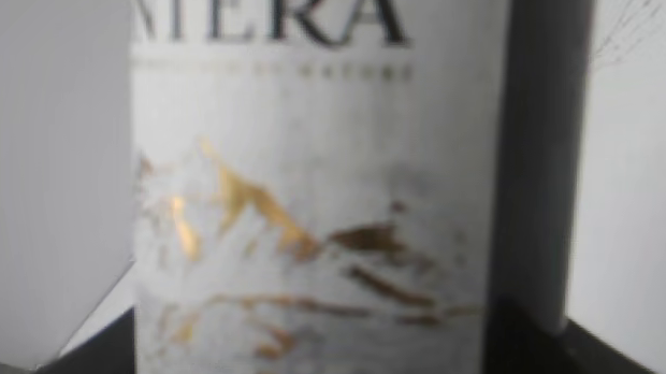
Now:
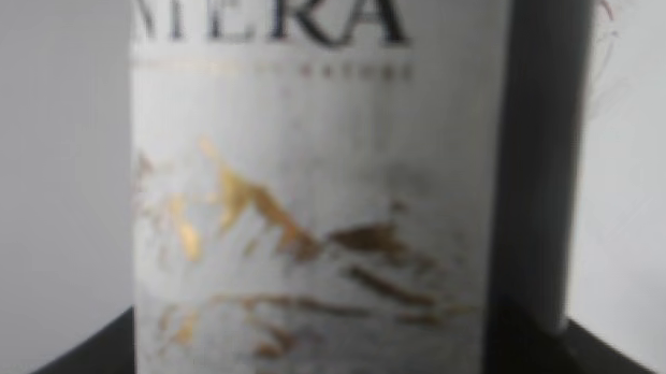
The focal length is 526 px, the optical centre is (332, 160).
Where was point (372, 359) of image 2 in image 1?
moved
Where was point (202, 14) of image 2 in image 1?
moved
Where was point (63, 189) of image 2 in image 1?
out of view
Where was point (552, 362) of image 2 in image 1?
on the gripper
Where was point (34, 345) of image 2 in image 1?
out of view
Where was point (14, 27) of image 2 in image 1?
out of view
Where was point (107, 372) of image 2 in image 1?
on the gripper
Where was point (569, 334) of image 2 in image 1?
on the gripper
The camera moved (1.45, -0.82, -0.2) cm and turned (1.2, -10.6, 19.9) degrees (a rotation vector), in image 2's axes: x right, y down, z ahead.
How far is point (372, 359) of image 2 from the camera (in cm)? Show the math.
Same point in image 1: it moved, so can't triangulate
Estimated depth ≈ 6.3 cm
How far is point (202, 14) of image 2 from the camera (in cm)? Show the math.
Same point in image 1: it moved, so can't triangulate
Estimated depth ≈ 6.0 cm
